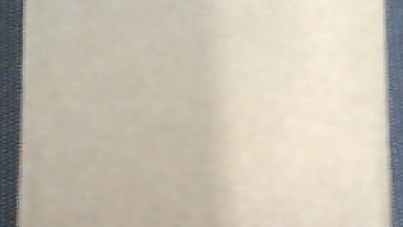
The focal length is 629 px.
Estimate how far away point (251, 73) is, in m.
0.084
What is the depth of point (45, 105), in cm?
8.5
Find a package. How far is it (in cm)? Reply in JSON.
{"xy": [200, 102], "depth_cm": 8.4}
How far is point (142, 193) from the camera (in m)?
0.082
